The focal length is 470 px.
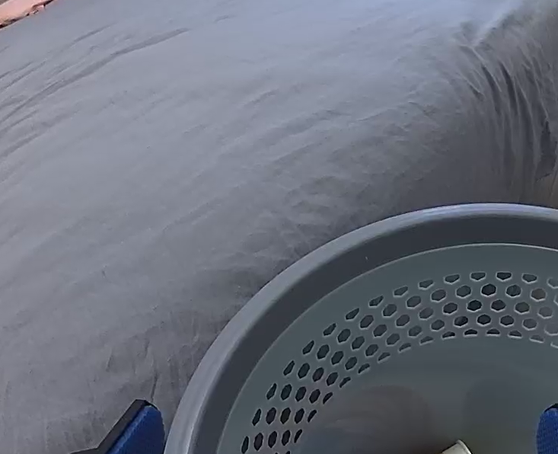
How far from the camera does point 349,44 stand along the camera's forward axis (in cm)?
39.1

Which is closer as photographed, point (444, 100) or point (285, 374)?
point (285, 374)

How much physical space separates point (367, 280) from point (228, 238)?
0.073 m

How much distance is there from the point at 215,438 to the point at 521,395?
222 millimetres

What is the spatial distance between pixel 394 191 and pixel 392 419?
15.2 centimetres

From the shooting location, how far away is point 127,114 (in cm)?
35.3

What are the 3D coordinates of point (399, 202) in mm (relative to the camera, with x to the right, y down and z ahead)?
(77, -17, 295)

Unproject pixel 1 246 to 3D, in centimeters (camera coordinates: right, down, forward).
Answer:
(-17.4, 0.7, 25.5)

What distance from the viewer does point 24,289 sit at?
0.733 feet

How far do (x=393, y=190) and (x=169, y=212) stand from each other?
0.460ft

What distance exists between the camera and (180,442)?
0.509 feet

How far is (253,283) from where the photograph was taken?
229 mm

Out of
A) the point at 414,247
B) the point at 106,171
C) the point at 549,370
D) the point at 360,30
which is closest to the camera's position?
the point at 414,247

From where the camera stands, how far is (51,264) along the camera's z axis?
235 mm

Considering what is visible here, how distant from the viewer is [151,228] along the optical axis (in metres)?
0.245

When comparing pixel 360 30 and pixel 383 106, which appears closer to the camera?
pixel 383 106

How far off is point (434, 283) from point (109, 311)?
16.7cm

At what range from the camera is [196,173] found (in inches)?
10.75

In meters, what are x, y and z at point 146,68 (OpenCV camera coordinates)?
(-0.133, -0.155, 0.429)

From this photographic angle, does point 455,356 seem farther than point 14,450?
Yes

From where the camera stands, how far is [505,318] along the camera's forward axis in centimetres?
24.7

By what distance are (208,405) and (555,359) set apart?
210 millimetres

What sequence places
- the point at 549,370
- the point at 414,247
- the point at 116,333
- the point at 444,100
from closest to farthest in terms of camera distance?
the point at 116,333 → the point at 414,247 → the point at 549,370 → the point at 444,100
